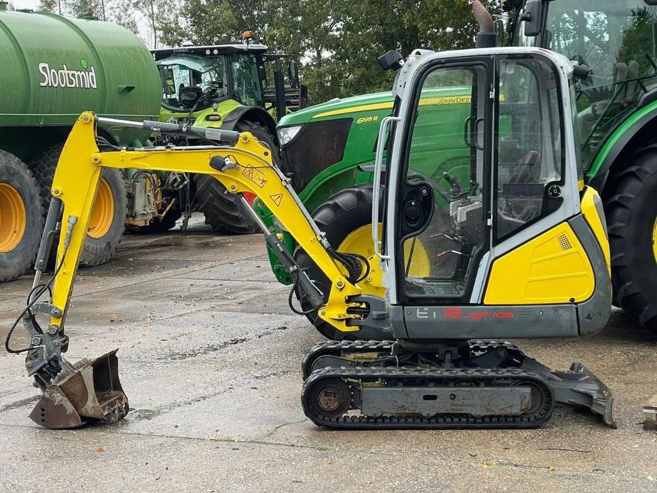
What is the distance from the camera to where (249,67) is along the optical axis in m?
16.7

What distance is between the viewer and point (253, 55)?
1675 cm

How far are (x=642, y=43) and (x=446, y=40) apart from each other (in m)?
14.0

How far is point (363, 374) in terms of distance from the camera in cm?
541

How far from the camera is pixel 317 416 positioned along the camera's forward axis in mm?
5430

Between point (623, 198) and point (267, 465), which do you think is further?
point (623, 198)

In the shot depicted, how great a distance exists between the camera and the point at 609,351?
713 centimetres

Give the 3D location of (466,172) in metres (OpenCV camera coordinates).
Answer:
(0.81, -0.43, 5.50)

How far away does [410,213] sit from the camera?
18.0 ft

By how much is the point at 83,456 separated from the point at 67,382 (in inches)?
25.5

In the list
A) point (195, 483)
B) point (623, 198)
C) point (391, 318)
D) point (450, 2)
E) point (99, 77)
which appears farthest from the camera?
point (450, 2)

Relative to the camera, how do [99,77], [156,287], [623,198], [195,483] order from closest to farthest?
[195,483] < [623,198] < [156,287] < [99,77]

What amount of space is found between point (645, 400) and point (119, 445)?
3190 mm

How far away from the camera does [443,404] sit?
5.39 meters

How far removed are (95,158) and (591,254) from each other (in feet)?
10.1

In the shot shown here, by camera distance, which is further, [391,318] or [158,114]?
[158,114]

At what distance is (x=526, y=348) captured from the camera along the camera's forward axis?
7.25m

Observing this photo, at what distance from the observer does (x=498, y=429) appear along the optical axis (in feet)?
17.6

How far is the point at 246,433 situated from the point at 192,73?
458 inches

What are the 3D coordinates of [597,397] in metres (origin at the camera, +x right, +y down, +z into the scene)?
(1.55, 0.87, 5.41)

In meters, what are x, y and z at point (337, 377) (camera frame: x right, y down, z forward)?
(0.05, 0.76, 5.41)

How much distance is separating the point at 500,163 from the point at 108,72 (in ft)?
29.3
